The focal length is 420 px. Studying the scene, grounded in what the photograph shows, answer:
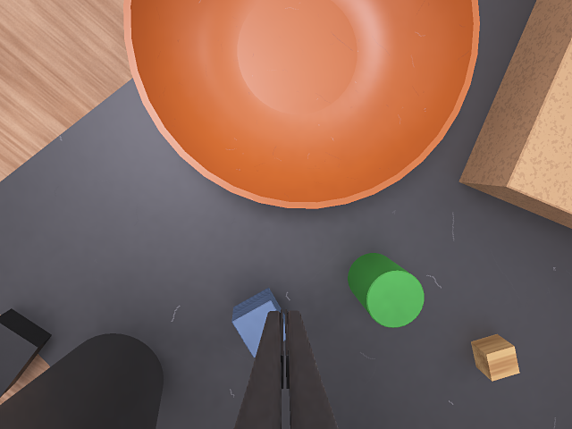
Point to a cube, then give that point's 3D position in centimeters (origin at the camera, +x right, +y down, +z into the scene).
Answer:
(495, 357), at (12.1, 8.2, 24.2)

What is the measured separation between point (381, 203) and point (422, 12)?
0.101m

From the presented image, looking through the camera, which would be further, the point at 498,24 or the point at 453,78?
the point at 498,24

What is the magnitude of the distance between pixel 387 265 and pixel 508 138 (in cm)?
8.8

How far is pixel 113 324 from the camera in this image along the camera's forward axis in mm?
238

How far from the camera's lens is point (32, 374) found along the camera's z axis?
0.786ft

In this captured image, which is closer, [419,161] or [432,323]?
[419,161]

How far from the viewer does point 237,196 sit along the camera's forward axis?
0.235m

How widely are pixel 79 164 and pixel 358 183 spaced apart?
5.84 inches

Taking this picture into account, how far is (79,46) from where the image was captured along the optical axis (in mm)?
220

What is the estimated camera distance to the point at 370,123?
224mm

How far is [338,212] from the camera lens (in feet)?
0.789

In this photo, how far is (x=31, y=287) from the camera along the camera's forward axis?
0.231 metres

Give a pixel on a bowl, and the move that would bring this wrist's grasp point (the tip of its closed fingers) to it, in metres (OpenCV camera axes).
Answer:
(302,89), offset (0.010, -0.111, 0.057)

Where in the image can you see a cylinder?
[385,290]

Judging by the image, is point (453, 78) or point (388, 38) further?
point (388, 38)

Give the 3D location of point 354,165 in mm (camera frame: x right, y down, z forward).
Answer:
(35, -25, 215)

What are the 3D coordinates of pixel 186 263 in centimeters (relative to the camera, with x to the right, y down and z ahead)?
(-5.6, 2.7, 23.7)

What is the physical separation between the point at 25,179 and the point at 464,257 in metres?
0.251

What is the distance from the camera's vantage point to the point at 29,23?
21.6 centimetres

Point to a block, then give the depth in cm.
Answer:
(255, 318), 22.0 cm
